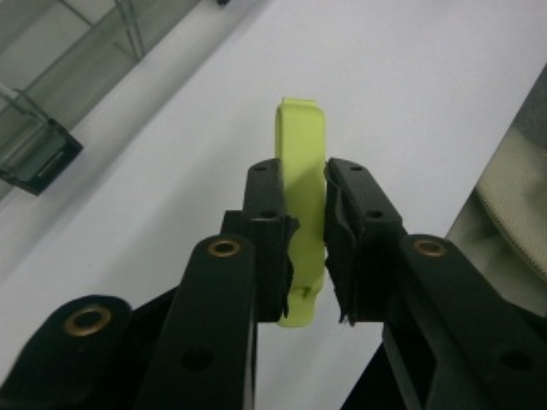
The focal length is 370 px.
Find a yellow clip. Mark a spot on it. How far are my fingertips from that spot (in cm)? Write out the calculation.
Where the fingertips would meet: at (295, 190), depth ≈ 10.8 cm
Yellow clip: at (300, 116), depth ≈ 9.6 cm
Ahead = object depth − fingertip depth = 9.6 − 10.8 = -1.2 cm
Right of the fingertips ≈ 0.1 cm
Down from the fingertips ≈ -1.9 cm
Straight-line distance = √(ahead² + right² + down²) = √((-1.2)² + 0.1² + (-1.9)²) = 2.2 cm
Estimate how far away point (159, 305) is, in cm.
7.3
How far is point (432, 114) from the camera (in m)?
0.20
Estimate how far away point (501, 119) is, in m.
0.20
